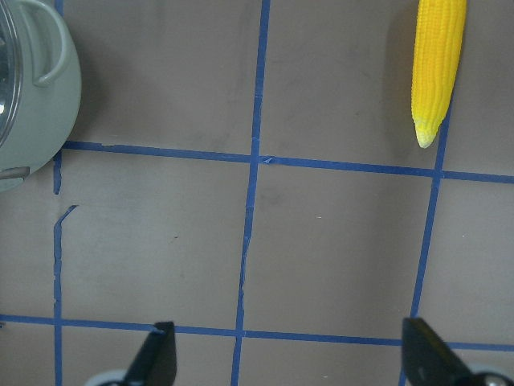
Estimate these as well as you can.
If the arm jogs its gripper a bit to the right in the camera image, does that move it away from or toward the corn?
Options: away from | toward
toward
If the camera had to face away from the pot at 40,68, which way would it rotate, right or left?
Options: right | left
right
